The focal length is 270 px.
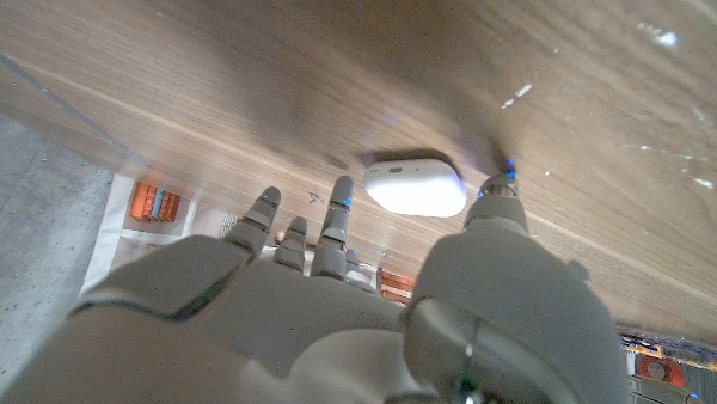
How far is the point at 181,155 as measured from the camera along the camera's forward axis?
31.1 cm

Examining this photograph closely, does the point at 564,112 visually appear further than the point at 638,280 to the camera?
No

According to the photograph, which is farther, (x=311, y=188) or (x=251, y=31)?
(x=311, y=188)

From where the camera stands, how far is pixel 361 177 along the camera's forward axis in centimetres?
20.7

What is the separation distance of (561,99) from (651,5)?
31 millimetres

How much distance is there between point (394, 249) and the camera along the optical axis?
0.44 meters

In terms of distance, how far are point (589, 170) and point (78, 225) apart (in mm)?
923

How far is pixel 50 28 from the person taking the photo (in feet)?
0.49

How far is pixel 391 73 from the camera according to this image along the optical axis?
0.10 m

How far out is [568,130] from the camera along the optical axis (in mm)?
105

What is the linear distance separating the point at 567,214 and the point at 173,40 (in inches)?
9.05

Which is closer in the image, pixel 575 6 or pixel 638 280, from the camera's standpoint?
pixel 575 6

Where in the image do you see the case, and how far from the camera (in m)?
[416,187], 0.150 m

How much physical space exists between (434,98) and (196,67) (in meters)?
0.12

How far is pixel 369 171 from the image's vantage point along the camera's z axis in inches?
6.57

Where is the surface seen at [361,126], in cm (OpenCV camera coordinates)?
(0.2, -3.7, 14.4)

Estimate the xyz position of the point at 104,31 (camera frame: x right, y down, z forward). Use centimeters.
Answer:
(-13.0, -8.0, 13.8)

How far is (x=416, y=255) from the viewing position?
0.43m
